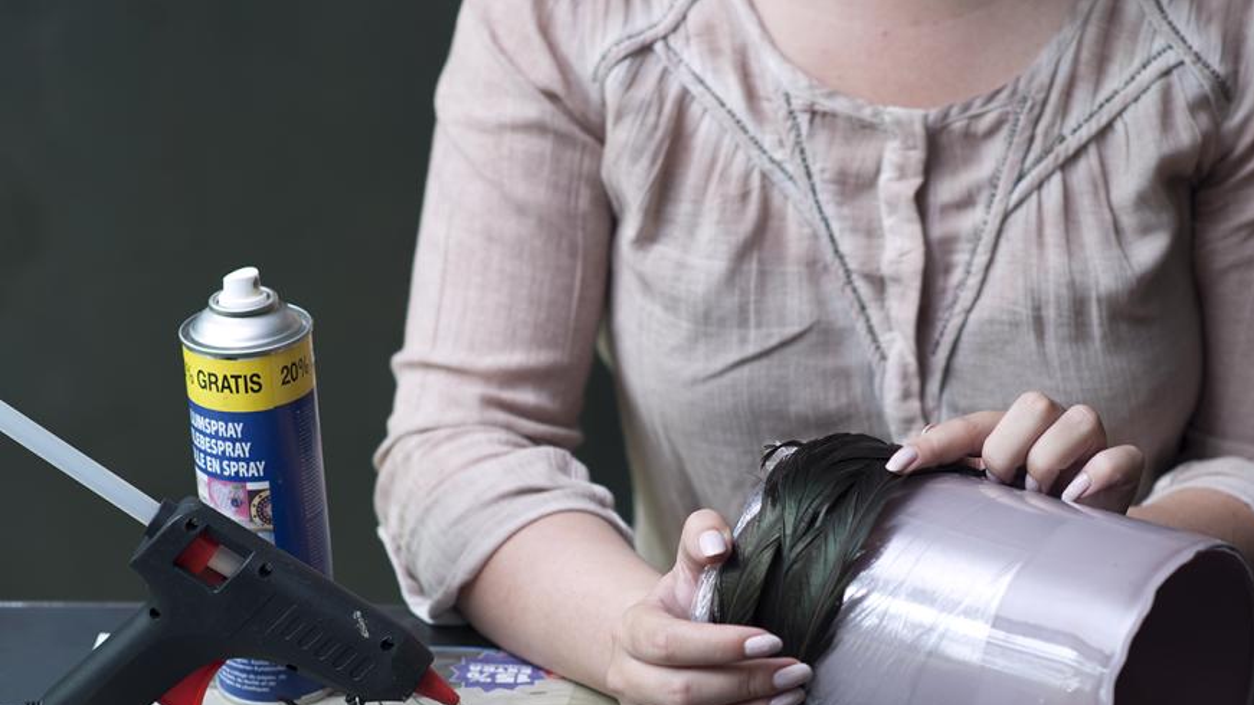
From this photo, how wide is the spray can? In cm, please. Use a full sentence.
The real-world width of the spray can is close to 6.0cm.
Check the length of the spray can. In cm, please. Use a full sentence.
Judging from the image, the spray can is about 20.7cm long.
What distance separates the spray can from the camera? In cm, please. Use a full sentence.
The estimated depth of the spray can from the camera is 119.6cm.
